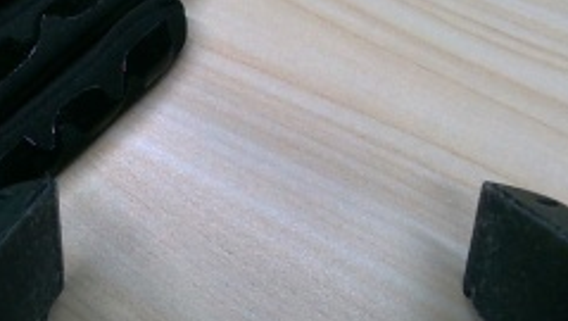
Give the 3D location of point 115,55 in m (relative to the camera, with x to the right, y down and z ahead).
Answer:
(-0.041, -0.025, 0.120)

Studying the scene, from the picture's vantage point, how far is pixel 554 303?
2.86 inches

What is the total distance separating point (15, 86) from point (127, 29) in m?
0.030

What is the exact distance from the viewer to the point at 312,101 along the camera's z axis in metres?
0.128

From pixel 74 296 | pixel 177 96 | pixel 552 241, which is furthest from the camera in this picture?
pixel 177 96

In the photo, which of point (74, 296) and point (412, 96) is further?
point (412, 96)

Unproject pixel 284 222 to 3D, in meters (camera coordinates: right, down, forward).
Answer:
(0.000, 0.013, 0.111)

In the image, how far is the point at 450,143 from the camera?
12.5 cm

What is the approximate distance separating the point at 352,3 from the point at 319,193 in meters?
0.060

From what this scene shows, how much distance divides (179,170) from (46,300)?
0.138 feet

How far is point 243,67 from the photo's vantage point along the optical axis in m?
0.130

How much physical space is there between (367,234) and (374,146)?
0.022 meters

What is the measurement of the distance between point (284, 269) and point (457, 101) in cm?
6.1

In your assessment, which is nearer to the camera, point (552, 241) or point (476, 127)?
point (552, 241)

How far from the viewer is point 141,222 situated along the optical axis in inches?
4.20

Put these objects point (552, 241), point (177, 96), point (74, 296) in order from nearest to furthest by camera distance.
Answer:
1. point (552, 241)
2. point (74, 296)
3. point (177, 96)

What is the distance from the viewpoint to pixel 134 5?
13.0 centimetres

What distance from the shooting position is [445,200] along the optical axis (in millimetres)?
118

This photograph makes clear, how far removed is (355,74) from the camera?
0.436 feet

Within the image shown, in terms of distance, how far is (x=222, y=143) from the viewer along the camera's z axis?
0.389ft

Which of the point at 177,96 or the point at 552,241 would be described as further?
the point at 177,96

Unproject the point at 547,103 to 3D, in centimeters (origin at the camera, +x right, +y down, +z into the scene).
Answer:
(6.3, -1.4, 13.4)

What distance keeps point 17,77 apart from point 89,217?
3.8cm
